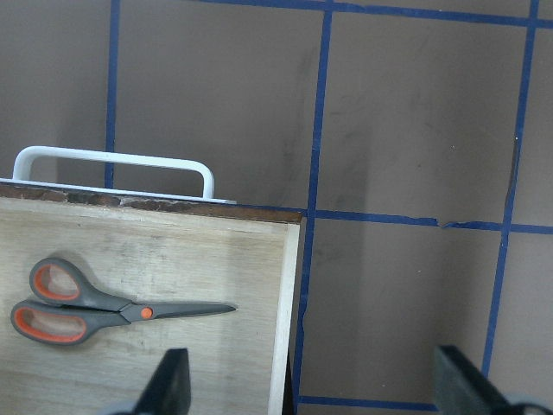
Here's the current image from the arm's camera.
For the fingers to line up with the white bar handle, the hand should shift 0.223 meters to the left.
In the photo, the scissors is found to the left of the gripper.
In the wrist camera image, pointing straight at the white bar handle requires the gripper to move up.
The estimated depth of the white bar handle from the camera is 0.336 meters.
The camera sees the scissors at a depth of 0.367 meters.
